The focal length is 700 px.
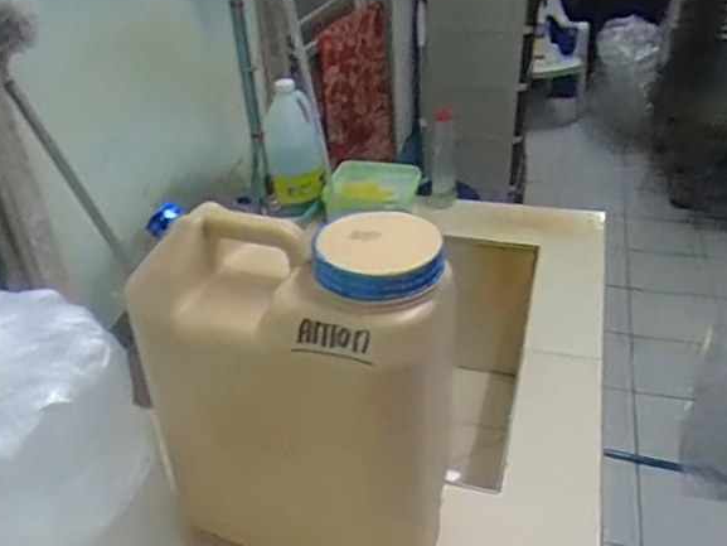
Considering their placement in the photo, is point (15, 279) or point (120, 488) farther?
point (15, 279)

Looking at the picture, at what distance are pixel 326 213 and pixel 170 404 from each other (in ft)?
2.992

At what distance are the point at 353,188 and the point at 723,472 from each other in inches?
48.78

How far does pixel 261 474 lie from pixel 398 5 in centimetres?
204.6

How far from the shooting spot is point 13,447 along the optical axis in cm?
54.1

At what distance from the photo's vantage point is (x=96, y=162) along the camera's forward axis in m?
1.279

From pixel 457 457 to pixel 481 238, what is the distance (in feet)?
1.531

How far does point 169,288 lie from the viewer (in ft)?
2.221

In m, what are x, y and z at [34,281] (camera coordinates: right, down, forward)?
(-0.435, 0.012, 0.923)

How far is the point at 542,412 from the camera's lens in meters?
1.084

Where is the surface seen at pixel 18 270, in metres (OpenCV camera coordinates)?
(-0.454, -0.003, 0.918)

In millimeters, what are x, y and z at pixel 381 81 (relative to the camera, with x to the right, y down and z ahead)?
(63, -681, 2516)

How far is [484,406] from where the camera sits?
65.60 inches

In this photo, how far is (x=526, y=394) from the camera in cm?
108.8

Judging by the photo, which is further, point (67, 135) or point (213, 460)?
point (67, 135)

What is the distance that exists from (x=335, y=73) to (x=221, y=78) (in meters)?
0.572

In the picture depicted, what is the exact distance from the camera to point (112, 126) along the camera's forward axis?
4.124 ft

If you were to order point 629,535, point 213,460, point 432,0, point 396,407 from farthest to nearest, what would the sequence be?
point 432,0
point 629,535
point 213,460
point 396,407

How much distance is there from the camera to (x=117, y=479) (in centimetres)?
68.5

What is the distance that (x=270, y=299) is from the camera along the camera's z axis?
0.685 m

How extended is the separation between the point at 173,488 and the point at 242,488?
0.318ft

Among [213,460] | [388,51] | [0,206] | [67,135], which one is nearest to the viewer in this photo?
[213,460]

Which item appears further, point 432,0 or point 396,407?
point 432,0
